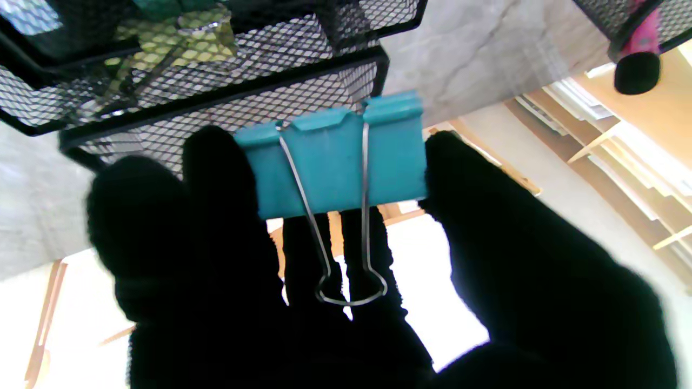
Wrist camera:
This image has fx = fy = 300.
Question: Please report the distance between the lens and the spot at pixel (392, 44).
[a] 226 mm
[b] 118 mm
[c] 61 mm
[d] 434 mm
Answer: a

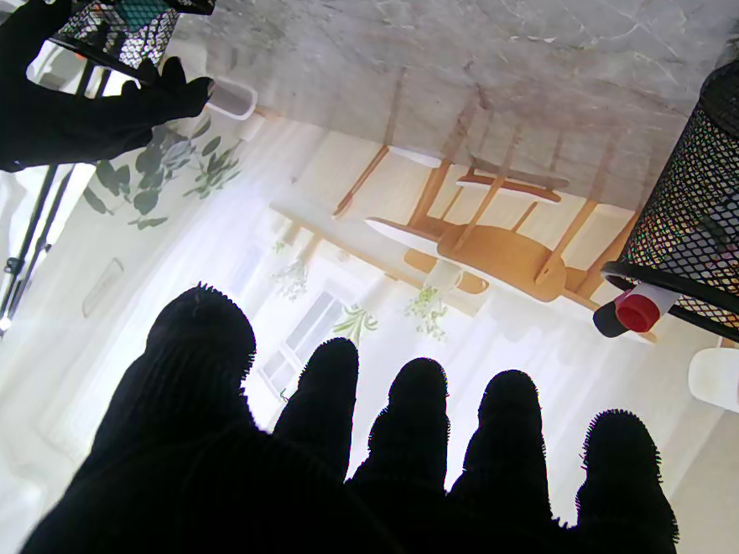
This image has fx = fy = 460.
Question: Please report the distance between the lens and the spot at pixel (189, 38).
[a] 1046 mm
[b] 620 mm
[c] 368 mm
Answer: b

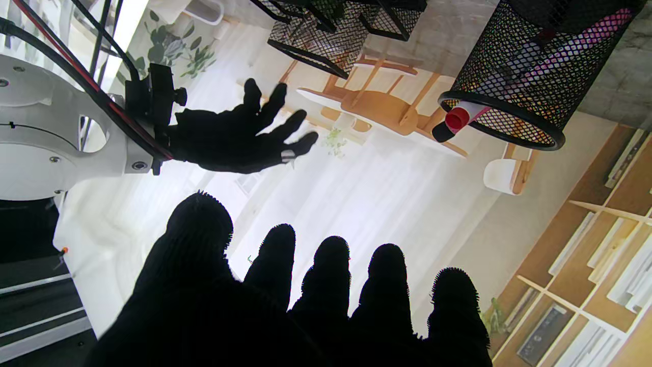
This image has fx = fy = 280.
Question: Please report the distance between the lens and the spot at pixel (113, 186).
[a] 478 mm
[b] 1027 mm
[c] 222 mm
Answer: b

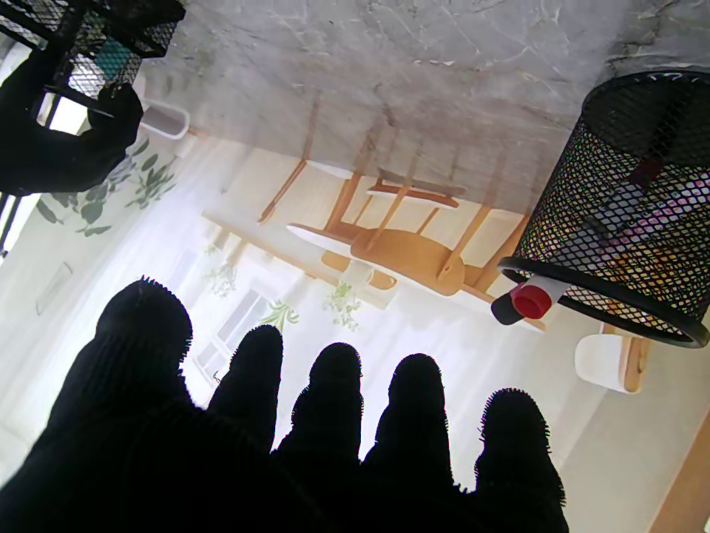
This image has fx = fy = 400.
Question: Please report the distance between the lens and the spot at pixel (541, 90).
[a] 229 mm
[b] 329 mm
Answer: a

